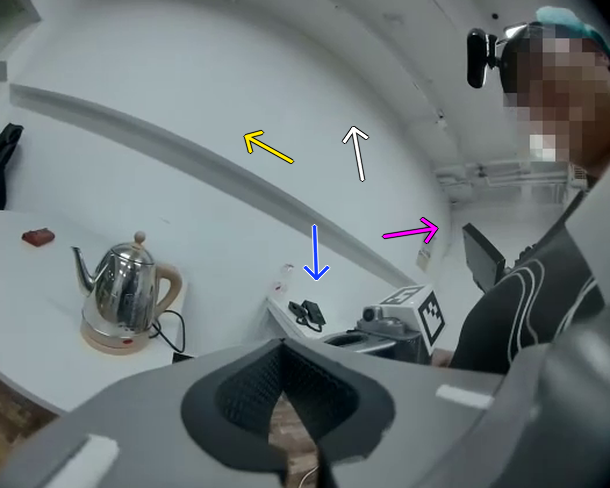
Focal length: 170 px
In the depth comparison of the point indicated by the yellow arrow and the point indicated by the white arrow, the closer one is the point indicated by the yellow arrow.
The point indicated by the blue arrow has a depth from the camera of 1.49 m.
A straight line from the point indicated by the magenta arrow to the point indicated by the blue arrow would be 2.05 m long.
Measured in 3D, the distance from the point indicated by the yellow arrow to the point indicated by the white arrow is 0.98 m.
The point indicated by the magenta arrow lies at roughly 2.30 m from the camera.
